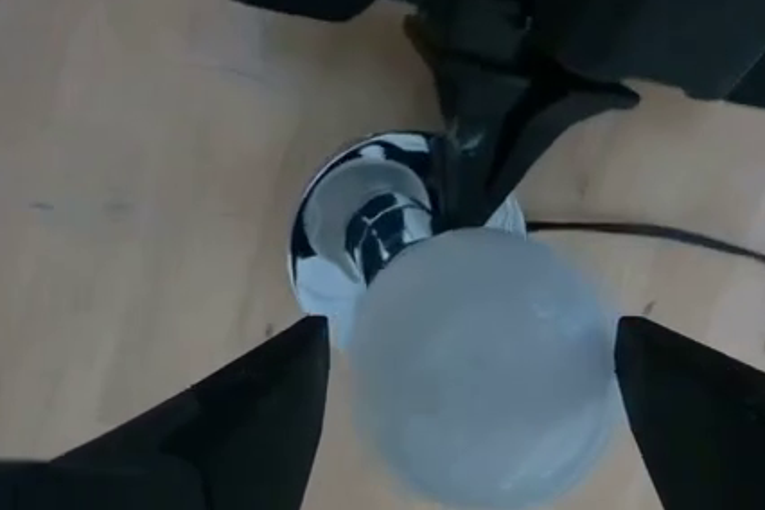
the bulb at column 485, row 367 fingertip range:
6 millimetres.
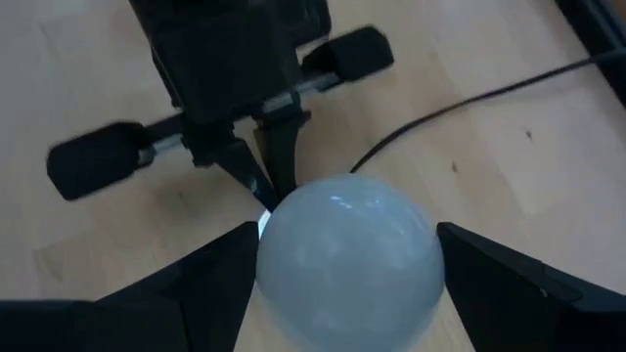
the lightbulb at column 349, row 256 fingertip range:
21 millimetres.
